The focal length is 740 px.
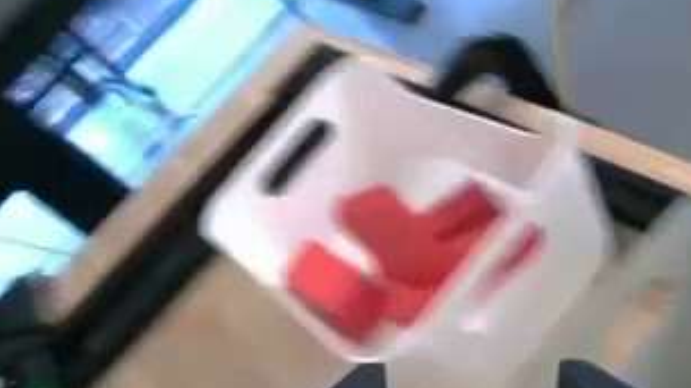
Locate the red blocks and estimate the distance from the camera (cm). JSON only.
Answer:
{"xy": [395, 262], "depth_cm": 37.7}

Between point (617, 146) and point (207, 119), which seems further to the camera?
point (207, 119)

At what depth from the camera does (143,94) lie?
123.01 inches

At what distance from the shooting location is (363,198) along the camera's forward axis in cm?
35.8

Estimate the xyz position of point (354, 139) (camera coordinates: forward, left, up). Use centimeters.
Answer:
(46.7, -0.7, 3.3)

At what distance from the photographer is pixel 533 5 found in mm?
2067

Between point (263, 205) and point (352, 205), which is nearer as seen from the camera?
point (352, 205)

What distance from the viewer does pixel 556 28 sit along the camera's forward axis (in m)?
1.941

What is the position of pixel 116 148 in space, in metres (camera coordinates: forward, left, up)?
(2.982, 0.886, 0.169)

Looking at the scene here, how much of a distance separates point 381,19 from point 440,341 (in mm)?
2311

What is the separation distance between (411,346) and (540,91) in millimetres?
251

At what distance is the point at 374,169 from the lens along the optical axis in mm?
478

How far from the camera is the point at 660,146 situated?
4.890 ft

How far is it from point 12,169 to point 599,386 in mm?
868

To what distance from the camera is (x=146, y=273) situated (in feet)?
1.890

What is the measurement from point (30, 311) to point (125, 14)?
285.1 centimetres

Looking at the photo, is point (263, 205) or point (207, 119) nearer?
point (263, 205)

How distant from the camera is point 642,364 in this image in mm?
259
